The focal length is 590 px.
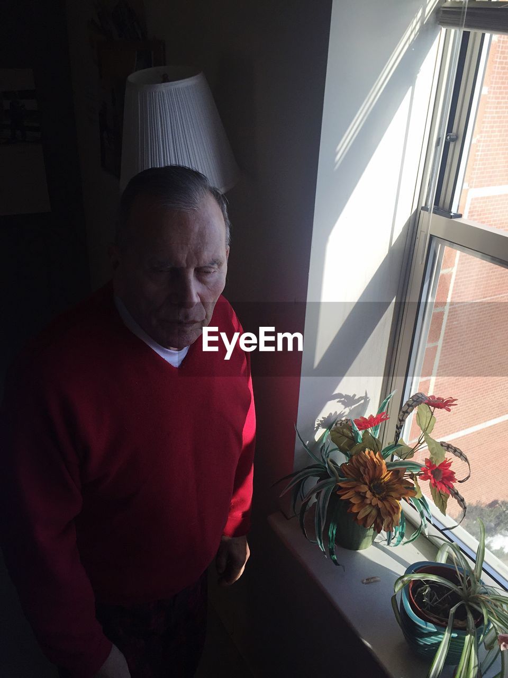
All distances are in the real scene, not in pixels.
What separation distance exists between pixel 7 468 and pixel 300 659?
1.04 metres

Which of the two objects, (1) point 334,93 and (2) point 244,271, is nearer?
(1) point 334,93

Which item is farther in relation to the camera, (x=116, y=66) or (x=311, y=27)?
(x=116, y=66)

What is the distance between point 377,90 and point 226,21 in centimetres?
45

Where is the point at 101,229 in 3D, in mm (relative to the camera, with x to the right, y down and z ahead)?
(-619, -447, 2418)

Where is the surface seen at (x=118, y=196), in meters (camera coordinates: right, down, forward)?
(-0.49, -0.51, 2.13)

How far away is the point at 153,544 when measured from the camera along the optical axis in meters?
1.22

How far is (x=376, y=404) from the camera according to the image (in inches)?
57.9

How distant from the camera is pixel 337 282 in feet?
4.09

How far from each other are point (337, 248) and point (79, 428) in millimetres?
609

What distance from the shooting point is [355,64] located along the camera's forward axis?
1060 millimetres

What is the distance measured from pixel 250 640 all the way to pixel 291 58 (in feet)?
5.63

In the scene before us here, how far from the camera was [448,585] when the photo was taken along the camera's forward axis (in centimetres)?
114

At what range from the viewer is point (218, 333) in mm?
1296

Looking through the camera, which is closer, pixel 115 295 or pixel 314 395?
pixel 115 295

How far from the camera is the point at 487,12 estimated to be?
101 centimetres

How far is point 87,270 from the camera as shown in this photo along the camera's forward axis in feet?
8.75

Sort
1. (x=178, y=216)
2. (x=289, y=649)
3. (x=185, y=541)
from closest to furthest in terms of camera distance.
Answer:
(x=178, y=216), (x=185, y=541), (x=289, y=649)

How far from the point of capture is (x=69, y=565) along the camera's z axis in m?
1.11

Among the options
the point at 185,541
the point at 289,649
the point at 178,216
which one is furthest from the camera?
the point at 289,649

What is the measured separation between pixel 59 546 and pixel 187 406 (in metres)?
0.35

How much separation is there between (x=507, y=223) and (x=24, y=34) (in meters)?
1.92

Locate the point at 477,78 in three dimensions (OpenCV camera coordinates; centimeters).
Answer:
(43, -49, 113)
